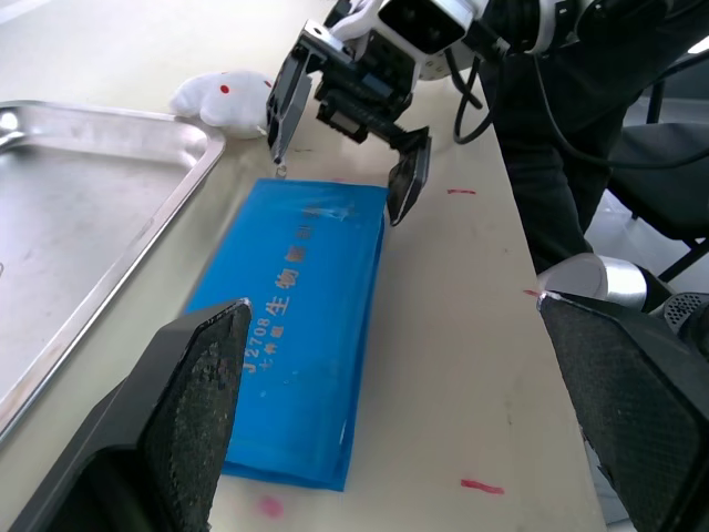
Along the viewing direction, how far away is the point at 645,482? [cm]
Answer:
Maybe 6.7 centimetres.
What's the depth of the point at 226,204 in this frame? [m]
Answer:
Approximately 0.285 metres.
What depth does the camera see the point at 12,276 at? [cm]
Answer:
Estimated at 24.4 centimetres.
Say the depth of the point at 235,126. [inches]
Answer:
Roughly 12.4 inches from the viewpoint.
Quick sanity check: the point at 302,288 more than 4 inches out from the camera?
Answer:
Yes
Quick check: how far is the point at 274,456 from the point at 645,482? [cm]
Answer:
approx 11.8 centimetres
